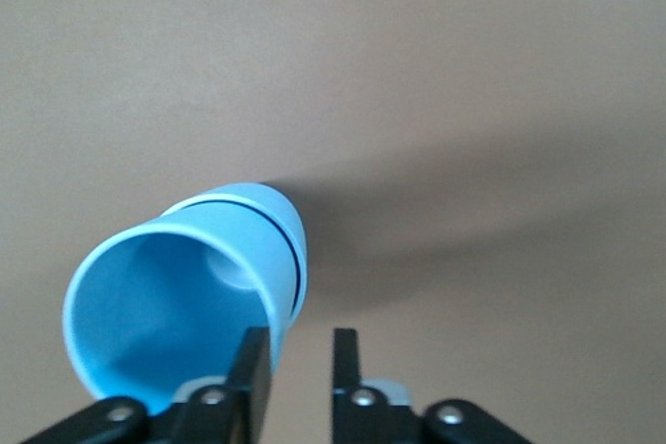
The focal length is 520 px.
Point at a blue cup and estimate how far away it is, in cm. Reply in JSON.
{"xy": [165, 298], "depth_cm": 24.0}
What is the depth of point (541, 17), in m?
0.326
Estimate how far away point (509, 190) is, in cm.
34.0
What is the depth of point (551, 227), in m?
0.343
